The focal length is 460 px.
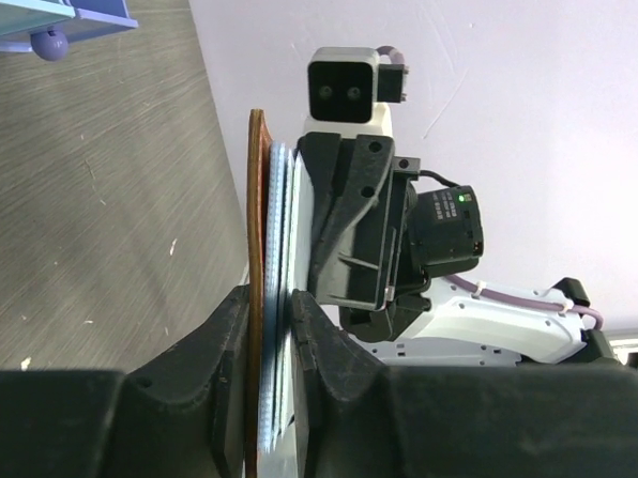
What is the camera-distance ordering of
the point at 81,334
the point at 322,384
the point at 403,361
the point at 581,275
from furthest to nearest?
the point at 581,275 > the point at 403,361 > the point at 81,334 > the point at 322,384

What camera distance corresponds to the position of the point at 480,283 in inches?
17.74

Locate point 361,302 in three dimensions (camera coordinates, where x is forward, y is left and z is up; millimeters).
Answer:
(256, -22, -35)

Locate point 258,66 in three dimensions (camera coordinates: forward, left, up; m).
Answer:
(0.682, 0.091, 0.257)

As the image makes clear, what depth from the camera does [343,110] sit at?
0.298 m

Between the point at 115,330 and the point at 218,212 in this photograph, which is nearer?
the point at 115,330

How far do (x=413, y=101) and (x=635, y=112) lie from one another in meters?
0.325

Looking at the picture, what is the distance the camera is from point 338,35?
0.668m

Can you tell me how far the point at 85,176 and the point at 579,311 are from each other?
46.9 cm

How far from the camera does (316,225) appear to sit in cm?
23.0

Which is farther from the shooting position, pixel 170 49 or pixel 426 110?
pixel 426 110

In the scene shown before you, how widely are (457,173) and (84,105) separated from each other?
584 millimetres

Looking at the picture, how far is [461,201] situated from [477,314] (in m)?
0.133

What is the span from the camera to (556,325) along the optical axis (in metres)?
0.453

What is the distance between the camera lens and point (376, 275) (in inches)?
10.33

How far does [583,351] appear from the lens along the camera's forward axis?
0.463 meters

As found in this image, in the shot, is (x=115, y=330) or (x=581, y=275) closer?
(x=115, y=330)

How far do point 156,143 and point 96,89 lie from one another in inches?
4.18

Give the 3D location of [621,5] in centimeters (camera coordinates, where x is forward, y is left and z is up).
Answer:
(66.1, -40.8, 31.7)

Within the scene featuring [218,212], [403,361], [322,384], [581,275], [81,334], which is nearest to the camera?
[322,384]

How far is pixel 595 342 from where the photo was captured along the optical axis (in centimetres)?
45.4

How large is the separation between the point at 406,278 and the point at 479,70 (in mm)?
451

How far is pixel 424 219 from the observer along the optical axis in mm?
350
